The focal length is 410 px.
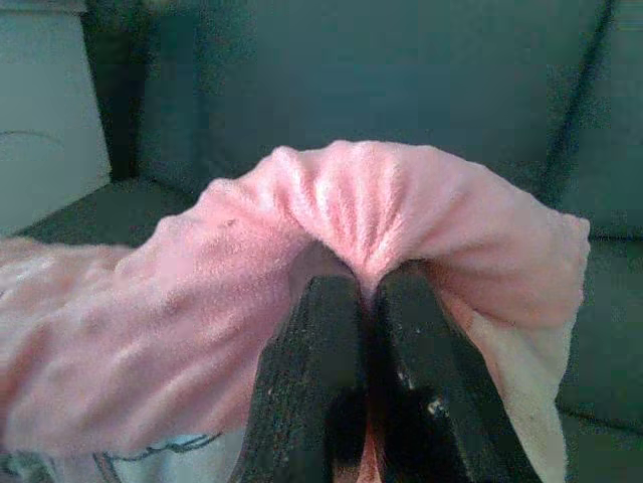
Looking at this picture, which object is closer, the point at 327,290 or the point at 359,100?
the point at 327,290

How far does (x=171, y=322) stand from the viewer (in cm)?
10.7

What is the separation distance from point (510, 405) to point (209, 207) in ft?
0.308

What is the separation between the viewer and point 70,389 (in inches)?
4.39

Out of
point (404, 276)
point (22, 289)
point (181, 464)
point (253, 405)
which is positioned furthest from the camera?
point (22, 289)

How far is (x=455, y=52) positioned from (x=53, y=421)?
1.675 ft

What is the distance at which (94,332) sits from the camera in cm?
11.2

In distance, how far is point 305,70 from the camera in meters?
0.527

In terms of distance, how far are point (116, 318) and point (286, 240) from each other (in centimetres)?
5.2

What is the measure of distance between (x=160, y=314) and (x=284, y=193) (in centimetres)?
4.6

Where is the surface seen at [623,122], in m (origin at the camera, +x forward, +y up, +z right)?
(0.492, 0.137, 0.361)

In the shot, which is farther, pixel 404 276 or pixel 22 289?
pixel 22 289

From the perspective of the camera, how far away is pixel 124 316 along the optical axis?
110mm

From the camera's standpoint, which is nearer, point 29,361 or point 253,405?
point 253,405

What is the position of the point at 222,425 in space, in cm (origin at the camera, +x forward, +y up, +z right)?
(10.4, -4.8, -2.6)

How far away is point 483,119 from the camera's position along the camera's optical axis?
497 mm

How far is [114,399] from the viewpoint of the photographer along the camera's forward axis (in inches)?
4.28

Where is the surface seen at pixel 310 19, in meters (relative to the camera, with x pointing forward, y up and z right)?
(0.514, 0.272, -0.015)

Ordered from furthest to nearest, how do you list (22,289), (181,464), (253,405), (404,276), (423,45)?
(423,45)
(22,289)
(181,464)
(404,276)
(253,405)

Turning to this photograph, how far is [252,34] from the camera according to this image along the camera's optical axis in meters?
0.550

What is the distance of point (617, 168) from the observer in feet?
1.669

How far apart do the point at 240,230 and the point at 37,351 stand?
0.221 ft

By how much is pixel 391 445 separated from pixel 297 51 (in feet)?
1.757
